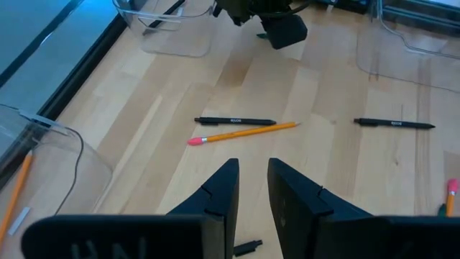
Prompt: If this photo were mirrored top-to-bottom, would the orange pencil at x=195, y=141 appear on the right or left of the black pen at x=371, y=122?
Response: left

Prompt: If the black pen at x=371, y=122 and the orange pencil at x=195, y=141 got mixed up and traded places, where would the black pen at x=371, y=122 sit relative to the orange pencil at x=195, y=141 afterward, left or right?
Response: left

